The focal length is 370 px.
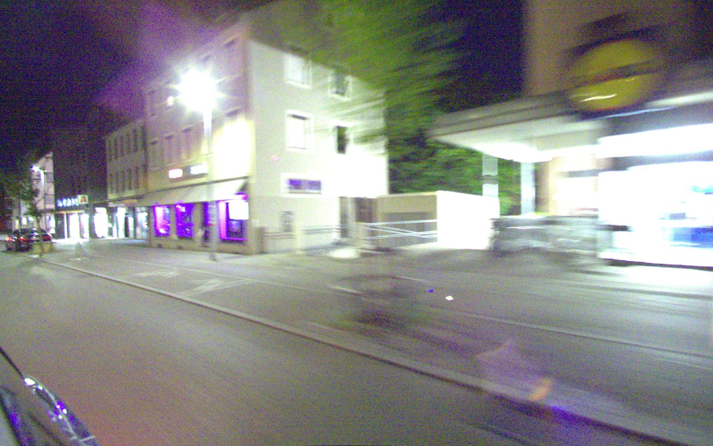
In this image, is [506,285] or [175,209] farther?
[175,209]

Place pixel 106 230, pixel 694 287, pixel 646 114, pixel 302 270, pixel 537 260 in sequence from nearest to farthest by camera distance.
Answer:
pixel 694 287
pixel 646 114
pixel 537 260
pixel 302 270
pixel 106 230

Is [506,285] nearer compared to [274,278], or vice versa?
[506,285]

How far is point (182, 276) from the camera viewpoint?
34.1 ft

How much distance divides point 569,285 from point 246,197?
11.6m

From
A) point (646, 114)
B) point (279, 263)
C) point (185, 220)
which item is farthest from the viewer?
point (185, 220)

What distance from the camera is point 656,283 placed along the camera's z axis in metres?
6.60

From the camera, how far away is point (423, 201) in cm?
1634

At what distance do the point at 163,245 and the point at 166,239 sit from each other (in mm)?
478

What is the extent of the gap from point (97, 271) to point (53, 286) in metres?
2.75

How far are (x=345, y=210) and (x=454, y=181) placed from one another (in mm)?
8436

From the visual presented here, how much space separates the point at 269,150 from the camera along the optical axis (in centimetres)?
1502

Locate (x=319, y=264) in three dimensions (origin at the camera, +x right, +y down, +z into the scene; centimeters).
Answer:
(-94, 125, 1131)

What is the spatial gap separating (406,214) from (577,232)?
7.51m

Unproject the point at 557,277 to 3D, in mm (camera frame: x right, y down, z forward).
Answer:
(4180, 1090, 7480)

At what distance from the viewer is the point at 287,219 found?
51.5ft

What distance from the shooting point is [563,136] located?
383 inches

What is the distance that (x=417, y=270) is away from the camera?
9373mm

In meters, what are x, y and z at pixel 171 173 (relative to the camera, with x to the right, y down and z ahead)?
(-9.53, -2.50, 19.61)

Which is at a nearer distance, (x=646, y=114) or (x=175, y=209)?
(x=646, y=114)

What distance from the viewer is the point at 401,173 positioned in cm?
2249

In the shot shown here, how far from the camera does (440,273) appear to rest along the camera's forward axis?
28.3 feet

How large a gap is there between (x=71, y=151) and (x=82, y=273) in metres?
34.4
